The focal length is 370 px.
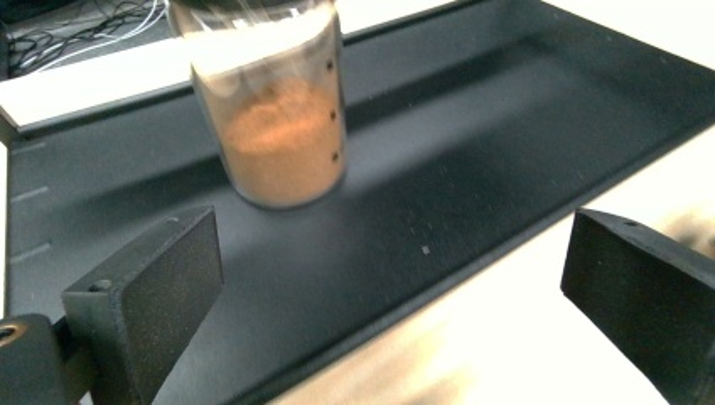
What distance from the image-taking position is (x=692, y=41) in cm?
34.1

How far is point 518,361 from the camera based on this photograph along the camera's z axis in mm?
161

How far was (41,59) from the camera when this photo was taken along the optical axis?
1348mm

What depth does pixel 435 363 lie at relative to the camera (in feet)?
0.529

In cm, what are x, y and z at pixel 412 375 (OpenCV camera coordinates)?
(2.4, 7.5, 15.9)

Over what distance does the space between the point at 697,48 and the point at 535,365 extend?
1.182 feet

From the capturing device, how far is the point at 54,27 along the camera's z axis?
1.490 metres

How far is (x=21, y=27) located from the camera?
147.5 centimetres

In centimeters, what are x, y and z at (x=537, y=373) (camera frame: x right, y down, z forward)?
(7.8, 7.4, 15.8)

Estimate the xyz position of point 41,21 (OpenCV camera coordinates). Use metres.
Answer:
(-1.304, -0.750, 1.501)

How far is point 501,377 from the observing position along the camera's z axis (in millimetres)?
157

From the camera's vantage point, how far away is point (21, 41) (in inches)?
56.02

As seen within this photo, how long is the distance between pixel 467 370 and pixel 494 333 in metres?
0.022

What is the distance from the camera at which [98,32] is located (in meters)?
1.471
